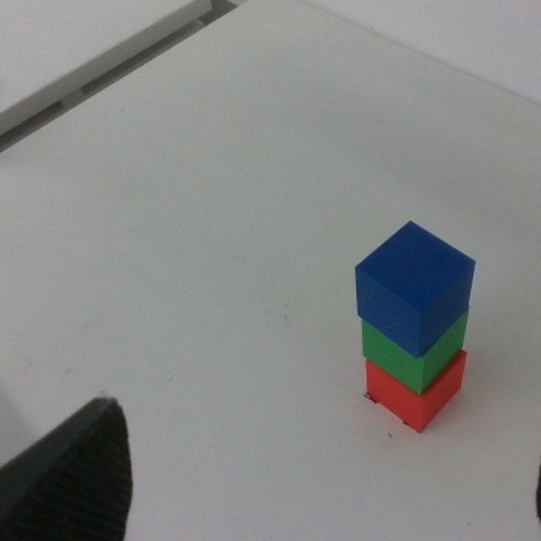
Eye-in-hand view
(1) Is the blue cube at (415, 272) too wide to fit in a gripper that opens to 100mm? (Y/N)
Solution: N
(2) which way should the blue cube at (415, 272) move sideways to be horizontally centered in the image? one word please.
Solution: left
